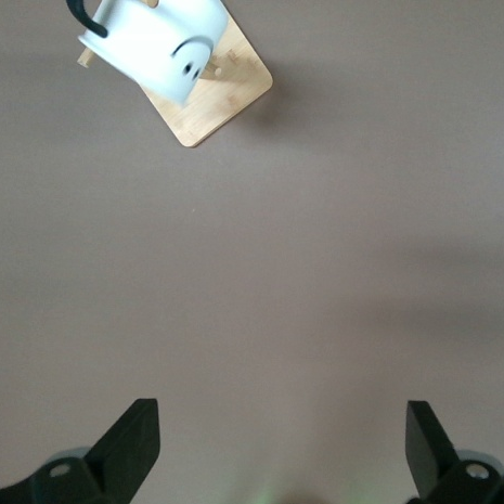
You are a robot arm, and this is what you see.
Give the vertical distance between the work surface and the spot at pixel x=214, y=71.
approx. 0.02 m

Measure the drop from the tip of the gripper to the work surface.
approx. 0.47 m

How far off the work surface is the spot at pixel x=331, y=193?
approx. 0.00 m

